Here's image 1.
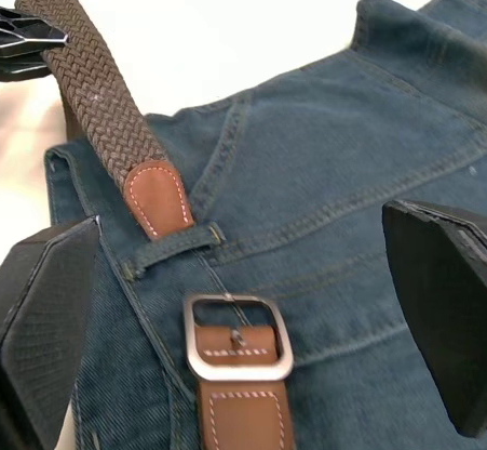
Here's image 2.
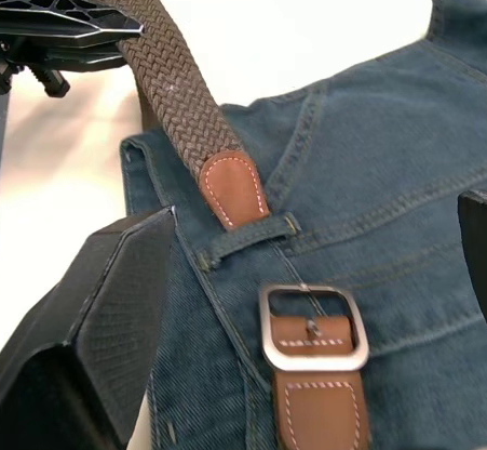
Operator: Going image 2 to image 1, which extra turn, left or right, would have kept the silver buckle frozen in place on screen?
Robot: left
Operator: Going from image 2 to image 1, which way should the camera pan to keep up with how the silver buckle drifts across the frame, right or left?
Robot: left
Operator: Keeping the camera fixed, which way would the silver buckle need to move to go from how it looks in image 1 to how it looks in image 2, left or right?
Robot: right
